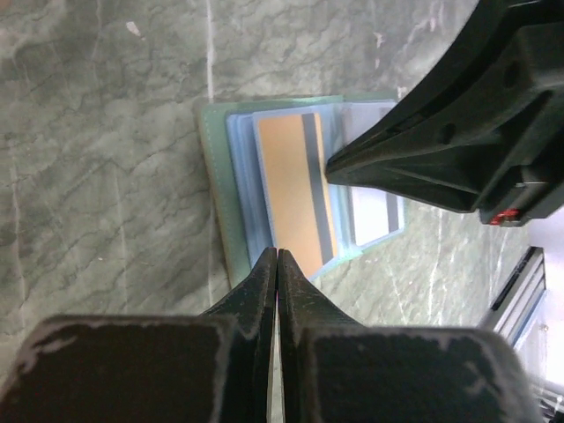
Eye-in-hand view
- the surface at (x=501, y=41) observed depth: 12 centimetres
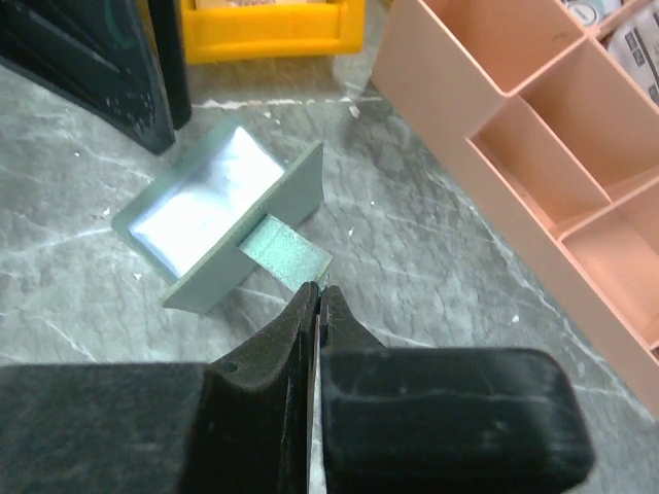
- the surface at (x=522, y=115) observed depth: 23 centimetres
